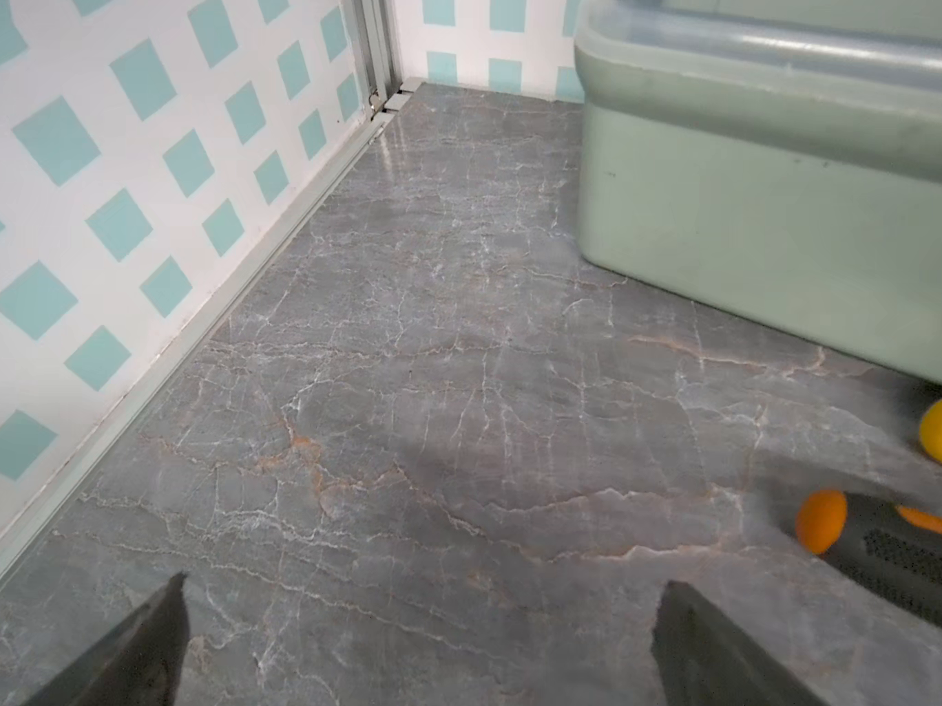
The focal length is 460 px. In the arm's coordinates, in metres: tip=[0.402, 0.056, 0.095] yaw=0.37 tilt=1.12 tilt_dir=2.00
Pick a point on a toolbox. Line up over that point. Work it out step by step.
Toolbox: at (823, 248)
Spot straight below the gripper: (447, 669)
Offset right in the picture: about 0.146 m
Offset up in the picture: about 0.116 m
Picture right, in the arm's axes = (cos(yaw), sin(yaw)) = (cos(0.37), sin(0.37)) = (0.932, 0.362)
Picture up, in the arm's axes = (-sin(yaw), cos(yaw)) = (-0.362, 0.932)
Move = offset right * picture right + offset up * picture up = 0.146 * (0.932, 0.362) + 0.116 * (-0.362, 0.932) = (0.094, 0.161) m
Goal = tip + move = (0.402, 0.056) + (0.094, 0.161) = (0.496, 0.217) m
Length of the move = sqrt(0.094^2 + 0.161^2) = 0.186 m
Lined up before moving (within 0.02 m)? 0.186 >= 0.02, so no
